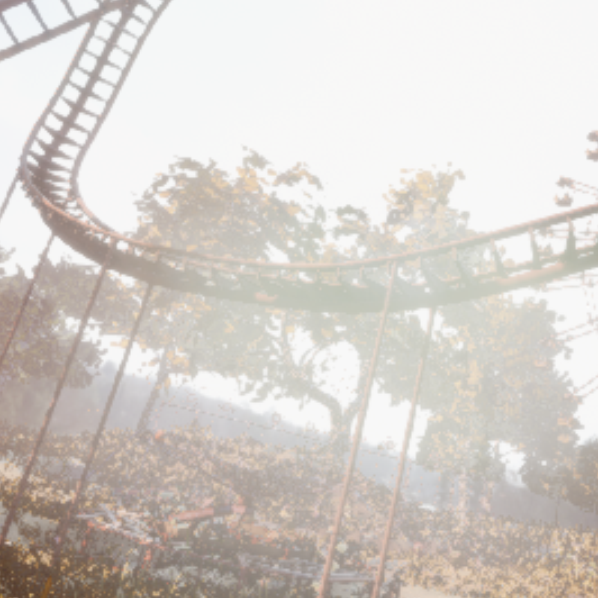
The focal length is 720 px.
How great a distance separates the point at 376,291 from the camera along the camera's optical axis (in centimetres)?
1954

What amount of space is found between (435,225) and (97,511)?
164 ft

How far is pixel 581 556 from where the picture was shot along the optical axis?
2877 inches

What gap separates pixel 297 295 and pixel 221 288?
8.58 feet

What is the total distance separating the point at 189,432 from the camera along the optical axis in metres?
68.2

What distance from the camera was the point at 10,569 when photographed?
64.5 ft

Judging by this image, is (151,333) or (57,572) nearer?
(57,572)

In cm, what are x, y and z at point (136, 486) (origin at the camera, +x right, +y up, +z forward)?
(-1021, -1187, 5207)

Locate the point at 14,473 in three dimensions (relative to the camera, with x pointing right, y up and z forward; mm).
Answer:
(-13786, -8261, 40311)

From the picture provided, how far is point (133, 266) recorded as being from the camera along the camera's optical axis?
2514 cm

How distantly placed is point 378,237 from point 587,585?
30674 millimetres

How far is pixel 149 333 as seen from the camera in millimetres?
82805

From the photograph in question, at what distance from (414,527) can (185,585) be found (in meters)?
42.0

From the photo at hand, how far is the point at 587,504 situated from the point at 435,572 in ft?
116

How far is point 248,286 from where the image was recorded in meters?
23.2

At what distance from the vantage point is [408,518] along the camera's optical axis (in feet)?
214

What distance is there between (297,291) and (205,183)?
34.8 m

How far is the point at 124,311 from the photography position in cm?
8141

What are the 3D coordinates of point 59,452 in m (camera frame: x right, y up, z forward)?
(-16.22, -10.21, 55.89)
